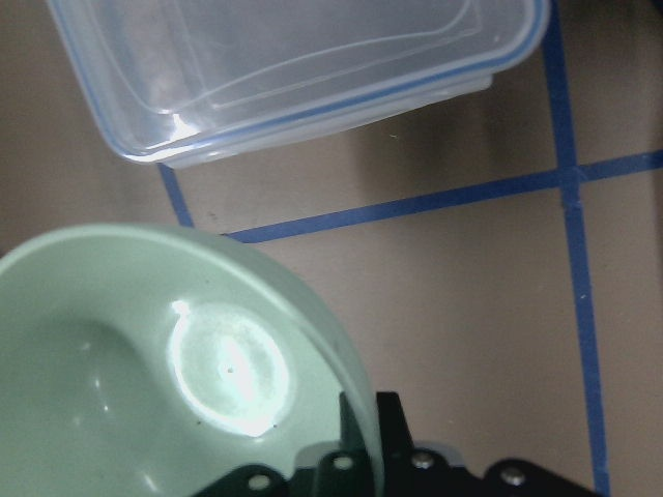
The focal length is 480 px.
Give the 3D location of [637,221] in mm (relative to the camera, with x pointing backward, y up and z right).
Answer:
(-266, 15, 168)

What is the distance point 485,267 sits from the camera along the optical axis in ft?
0.954

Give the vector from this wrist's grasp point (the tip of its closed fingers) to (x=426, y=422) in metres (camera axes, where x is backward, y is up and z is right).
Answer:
(-0.176, -0.064, 0.053)

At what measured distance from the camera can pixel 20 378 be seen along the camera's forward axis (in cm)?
16.0

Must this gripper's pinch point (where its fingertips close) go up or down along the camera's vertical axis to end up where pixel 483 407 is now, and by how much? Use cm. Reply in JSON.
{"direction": "down", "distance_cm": 4.9}

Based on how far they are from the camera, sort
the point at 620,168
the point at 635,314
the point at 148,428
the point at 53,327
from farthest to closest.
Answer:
the point at 635,314
the point at 620,168
the point at 148,428
the point at 53,327

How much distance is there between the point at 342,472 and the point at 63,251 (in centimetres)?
10.1

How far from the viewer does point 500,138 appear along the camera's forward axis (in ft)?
0.873

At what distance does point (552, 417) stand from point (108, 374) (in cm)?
27.3

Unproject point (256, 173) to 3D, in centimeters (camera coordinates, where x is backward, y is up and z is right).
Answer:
(-30.1, 4.7, -4.8)

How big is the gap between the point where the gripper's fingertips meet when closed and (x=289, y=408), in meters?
0.038

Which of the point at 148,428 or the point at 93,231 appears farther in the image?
the point at 148,428

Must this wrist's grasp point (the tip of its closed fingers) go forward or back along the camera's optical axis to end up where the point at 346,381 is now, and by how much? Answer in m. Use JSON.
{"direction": "back", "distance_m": 0.038}

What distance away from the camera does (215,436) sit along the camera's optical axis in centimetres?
19.1

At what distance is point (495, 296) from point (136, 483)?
216 millimetres

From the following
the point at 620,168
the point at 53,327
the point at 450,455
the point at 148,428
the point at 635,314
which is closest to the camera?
the point at 450,455

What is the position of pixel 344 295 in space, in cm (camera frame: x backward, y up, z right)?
(-31.5, -3.1, 0.7)

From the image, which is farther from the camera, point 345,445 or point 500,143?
point 500,143

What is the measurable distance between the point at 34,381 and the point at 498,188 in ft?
0.785

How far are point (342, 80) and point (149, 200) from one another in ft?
0.501

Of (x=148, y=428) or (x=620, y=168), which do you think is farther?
(x=620, y=168)

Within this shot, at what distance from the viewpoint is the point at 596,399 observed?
1.002 ft

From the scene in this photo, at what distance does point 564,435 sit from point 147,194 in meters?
0.320

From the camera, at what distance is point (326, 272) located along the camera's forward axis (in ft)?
1.027

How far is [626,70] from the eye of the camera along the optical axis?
24.4 cm

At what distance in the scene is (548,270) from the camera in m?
0.284

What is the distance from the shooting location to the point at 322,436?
171 mm
